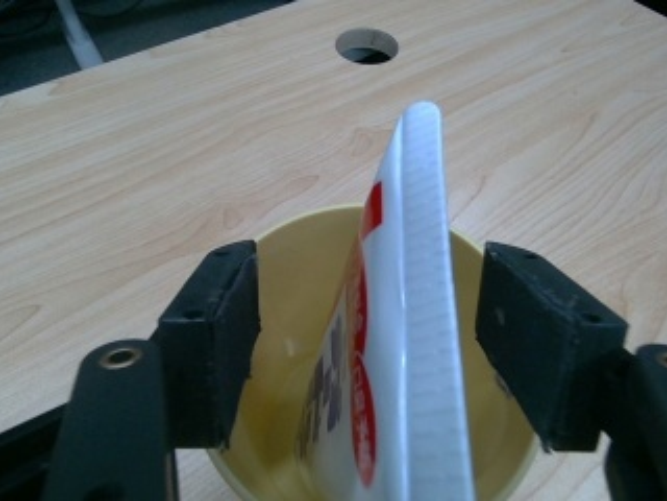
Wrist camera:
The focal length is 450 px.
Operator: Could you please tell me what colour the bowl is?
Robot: The bowl is pale yellow.
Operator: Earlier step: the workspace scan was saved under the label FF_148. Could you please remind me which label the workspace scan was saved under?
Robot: The workspace scan was saved under the label FF_148.
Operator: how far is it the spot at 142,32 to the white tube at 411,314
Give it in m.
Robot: 1.603
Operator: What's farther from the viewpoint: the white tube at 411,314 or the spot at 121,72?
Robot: spot at 121,72
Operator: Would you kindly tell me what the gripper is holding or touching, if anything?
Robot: The gripper does not appear to be holding anything, as its jaws are open on either side of a white item with red printing.
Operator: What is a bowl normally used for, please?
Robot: Holding food or small items
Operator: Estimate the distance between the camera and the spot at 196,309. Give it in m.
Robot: 0.071
